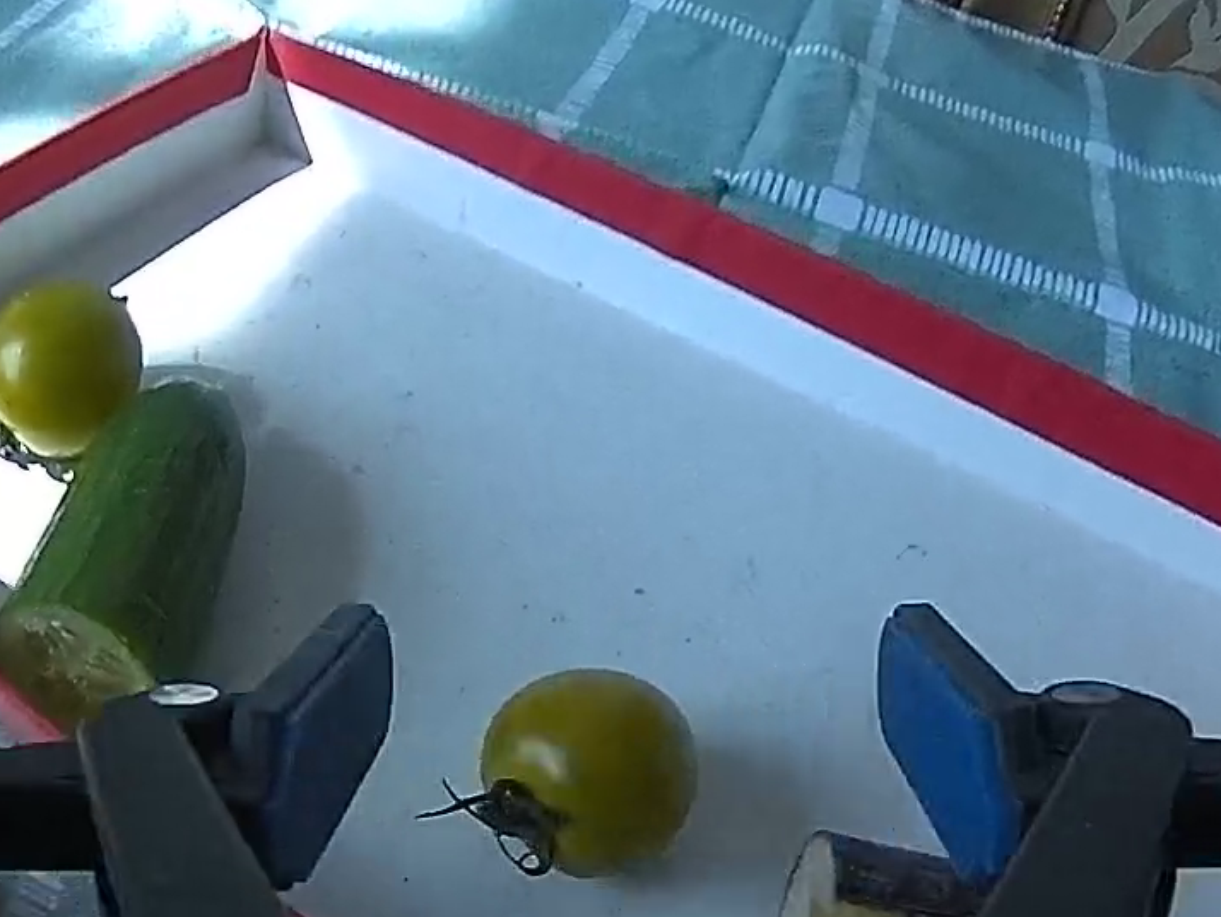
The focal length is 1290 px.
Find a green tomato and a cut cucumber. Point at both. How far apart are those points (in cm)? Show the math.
Green tomato: at (590, 770), depth: about 18.9 cm
Cut cucumber: at (129, 548), depth: about 20.1 cm
Difference in the image plane: about 8.4 cm
Depth difference = 20.1 - 18.9 = 1.2 cm
Straight-line distance = sqrt(difference in the image plane^2 + depth difference^2) = sqrt(8.4^2 + 1.2^2) = 8.5 cm
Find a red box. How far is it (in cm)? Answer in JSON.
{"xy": [830, 283], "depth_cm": 30.0}
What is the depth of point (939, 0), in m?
0.570
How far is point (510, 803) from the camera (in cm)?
18.8
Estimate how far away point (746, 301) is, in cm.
30.8
